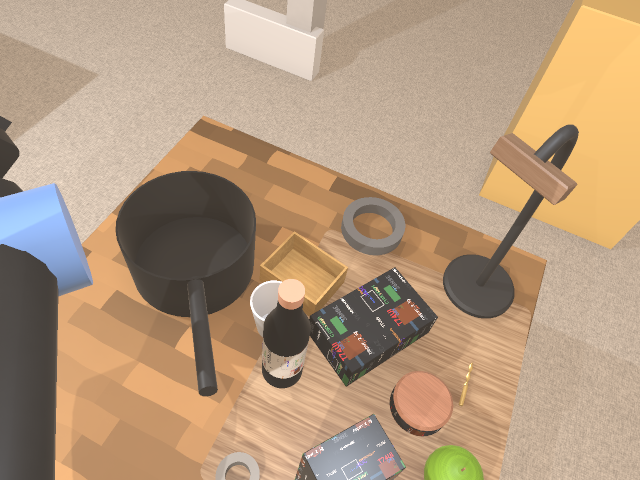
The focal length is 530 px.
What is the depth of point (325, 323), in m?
0.763
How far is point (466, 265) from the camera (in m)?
0.896
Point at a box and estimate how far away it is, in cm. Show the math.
Location: (370, 325)
Edge pixels: (323, 354), (416, 293)
Size in pixels = √((416 − 323)² + (354 − 293)²) = 111 px
Real size ≈ 16.9 cm
Depth = focal length × real size ÷ size in pixels = 530 × 16.9 ÷ 111 = 80.7 cm
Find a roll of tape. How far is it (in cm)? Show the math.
Location: (367, 242)
Edge pixels: (343, 216), (402, 236)
Size in pixels = √((402 − 343)² + (236 − 216)²) = 62 px
Real size ≈ 10.9 cm
Depth = focal length × real size ÷ size in pixels = 530 × 10.9 ÷ 62 = 93.2 cm
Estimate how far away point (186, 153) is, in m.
1.003
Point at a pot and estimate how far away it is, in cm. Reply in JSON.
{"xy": [188, 245], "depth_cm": 87.9}
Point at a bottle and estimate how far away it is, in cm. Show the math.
Location: (286, 337)
Edge pixels: (263, 332), (309, 334)
Size in pixels = √((309 − 263)² + (334 − 332)²) = 46 px
Real size ≈ 5.7 cm
Depth = focal length × real size ÷ size in pixels = 530 × 5.7 ÷ 46 = 65.7 cm
